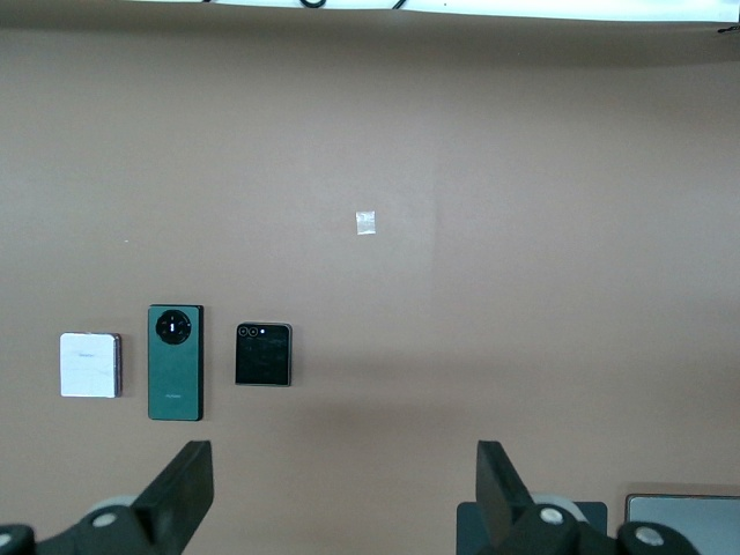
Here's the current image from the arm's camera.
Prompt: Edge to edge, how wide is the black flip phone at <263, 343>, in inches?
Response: 2.9

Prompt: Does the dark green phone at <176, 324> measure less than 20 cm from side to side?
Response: Yes

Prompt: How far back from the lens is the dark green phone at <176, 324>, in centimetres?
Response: 59.8

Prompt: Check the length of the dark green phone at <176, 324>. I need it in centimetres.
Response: 15.5

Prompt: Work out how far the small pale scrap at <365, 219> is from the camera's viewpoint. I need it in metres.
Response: 0.600

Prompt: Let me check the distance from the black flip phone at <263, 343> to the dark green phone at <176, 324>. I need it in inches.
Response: 4.7

